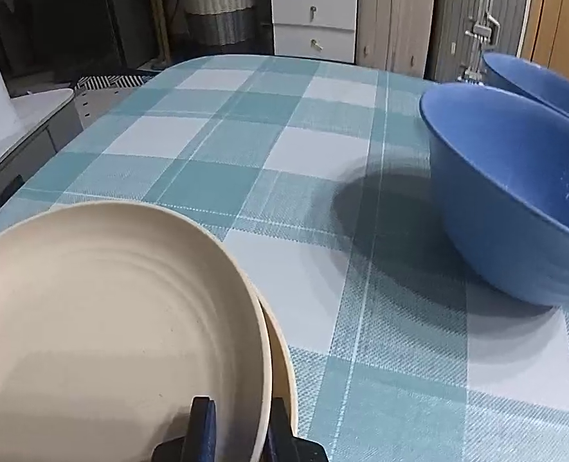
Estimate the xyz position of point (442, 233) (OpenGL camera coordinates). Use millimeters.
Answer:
(106, 2, -252)

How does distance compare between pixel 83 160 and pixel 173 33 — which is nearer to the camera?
pixel 83 160

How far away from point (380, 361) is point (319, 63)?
43.1 cm

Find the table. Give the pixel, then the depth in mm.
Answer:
(442, 415), 159 mm

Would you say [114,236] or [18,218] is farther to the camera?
[18,218]

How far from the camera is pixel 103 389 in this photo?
139 mm

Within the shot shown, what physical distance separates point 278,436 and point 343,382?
8.6cm

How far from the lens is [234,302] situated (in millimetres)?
146

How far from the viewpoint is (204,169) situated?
0.298 m

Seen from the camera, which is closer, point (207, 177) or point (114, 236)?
point (114, 236)

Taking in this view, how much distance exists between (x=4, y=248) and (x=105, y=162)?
15.2cm

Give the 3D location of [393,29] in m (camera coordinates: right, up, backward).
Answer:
(0.449, 0.824, -1.404)

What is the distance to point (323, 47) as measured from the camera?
154.7 centimetres

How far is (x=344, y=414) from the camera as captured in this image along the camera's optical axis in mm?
160

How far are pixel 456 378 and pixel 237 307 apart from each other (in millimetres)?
117

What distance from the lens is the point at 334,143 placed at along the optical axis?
1.088ft

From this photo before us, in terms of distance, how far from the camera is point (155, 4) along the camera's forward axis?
1.647 meters

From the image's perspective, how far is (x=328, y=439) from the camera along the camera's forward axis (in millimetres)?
151
